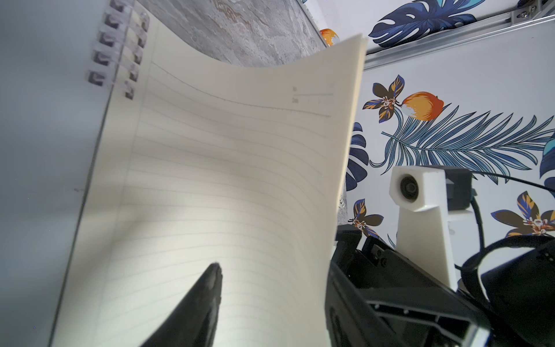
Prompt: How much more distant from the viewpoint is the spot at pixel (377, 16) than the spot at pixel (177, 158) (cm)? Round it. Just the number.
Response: 30

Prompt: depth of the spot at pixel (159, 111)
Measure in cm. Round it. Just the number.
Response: 12

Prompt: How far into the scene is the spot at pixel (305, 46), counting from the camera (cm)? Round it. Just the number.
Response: 34

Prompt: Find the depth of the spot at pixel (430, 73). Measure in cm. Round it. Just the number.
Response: 51

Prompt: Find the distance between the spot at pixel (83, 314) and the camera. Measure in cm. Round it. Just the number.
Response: 9

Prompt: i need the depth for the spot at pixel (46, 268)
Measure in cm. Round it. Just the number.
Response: 8

